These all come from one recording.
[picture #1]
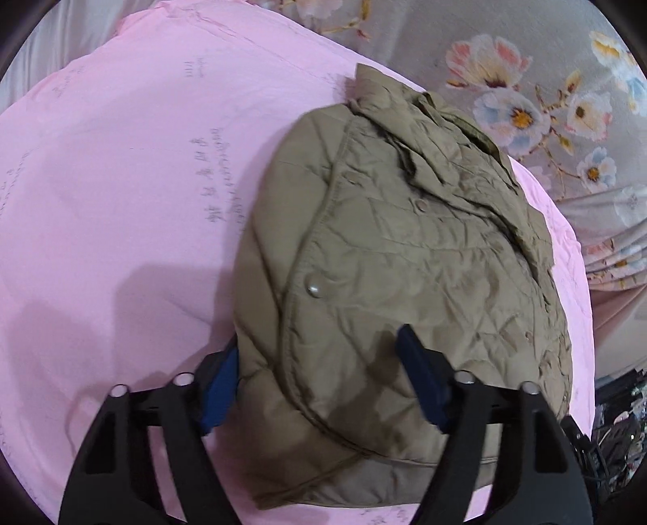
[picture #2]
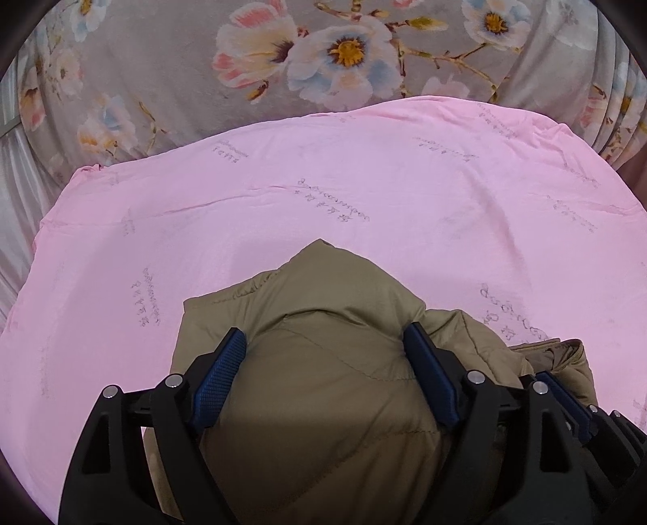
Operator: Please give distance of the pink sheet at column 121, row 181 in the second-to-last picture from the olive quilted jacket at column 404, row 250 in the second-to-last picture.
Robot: Approx. 20.6 centimetres
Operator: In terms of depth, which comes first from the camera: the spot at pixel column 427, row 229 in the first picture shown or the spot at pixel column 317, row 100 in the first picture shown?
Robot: The spot at pixel column 427, row 229 in the first picture shown
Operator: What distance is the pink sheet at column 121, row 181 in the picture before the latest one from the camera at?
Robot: Approx. 12.5 centimetres
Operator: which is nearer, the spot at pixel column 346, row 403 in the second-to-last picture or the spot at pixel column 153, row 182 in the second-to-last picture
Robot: The spot at pixel column 346, row 403 in the second-to-last picture
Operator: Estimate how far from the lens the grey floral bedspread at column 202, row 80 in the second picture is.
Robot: Approx. 35.9 centimetres
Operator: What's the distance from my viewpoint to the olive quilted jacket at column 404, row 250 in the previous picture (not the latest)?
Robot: Approx. 16.2 centimetres
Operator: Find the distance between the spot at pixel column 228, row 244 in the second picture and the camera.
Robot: Approx. 24.5 centimetres
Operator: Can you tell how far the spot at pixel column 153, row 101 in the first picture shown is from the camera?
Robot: Approx. 17.0 centimetres
